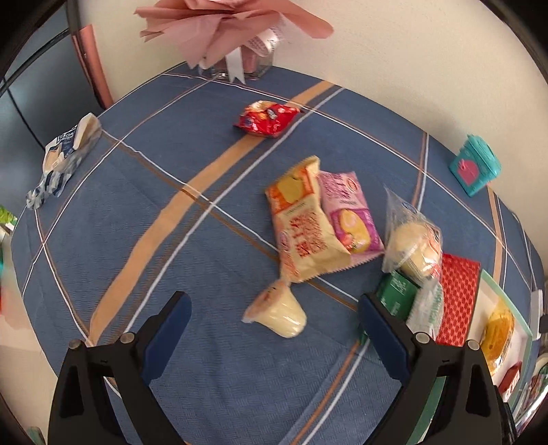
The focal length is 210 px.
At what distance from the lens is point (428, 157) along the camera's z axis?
268 millimetres

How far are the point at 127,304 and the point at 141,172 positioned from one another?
16.7 cm

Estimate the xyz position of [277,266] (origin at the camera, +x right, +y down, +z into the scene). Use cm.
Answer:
(0.4, 2.8, 18.8)

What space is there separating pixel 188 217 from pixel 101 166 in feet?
0.673

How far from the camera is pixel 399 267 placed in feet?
0.550

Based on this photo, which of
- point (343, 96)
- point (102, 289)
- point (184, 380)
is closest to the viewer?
point (184, 380)

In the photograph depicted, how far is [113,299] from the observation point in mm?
162

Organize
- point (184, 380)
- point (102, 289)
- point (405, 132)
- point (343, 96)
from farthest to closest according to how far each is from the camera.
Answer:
1. point (343, 96)
2. point (405, 132)
3. point (102, 289)
4. point (184, 380)

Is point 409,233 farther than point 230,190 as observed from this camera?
No

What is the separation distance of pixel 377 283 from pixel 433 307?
6.7 cm

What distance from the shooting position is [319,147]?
0.252 m

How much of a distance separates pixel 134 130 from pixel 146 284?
271 millimetres

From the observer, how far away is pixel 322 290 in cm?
18.0

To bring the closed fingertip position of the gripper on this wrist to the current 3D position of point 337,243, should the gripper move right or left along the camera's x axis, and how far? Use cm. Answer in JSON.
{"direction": "right", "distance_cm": 4.7}

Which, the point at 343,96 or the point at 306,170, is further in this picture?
the point at 343,96

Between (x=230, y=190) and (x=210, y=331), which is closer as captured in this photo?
(x=210, y=331)

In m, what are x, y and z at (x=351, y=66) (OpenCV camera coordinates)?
(0.158, -0.338, 0.299)

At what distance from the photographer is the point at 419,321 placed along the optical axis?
12.3 cm

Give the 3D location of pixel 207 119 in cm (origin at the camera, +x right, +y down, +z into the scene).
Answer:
(-9.9, -17.5, 27.2)

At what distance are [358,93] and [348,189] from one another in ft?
1.021

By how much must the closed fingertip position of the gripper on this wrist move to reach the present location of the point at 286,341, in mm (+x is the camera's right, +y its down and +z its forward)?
(12, 54, 30)

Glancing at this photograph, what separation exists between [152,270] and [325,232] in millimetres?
162

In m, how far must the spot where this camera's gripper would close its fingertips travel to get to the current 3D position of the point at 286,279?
0.050

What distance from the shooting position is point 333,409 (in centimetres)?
13.4

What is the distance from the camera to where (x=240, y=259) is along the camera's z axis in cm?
18.8

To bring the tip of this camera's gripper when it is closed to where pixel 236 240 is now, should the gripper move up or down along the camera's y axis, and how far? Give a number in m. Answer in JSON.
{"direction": "up", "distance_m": 0.030}

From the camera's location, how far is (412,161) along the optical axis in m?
0.256
